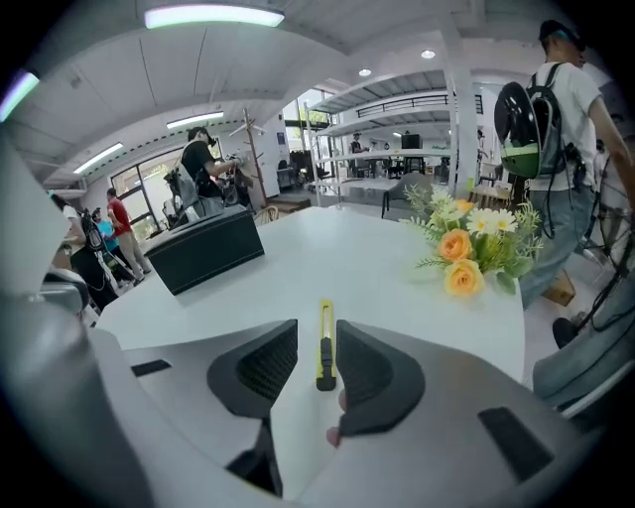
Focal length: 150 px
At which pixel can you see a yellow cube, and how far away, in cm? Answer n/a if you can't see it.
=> n/a
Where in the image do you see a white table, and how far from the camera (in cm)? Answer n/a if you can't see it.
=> (397, 278), 18cm
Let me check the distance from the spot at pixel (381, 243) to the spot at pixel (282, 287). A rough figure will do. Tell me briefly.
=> 19cm or so.
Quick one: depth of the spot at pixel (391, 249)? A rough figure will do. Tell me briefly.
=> Approximately 24cm.
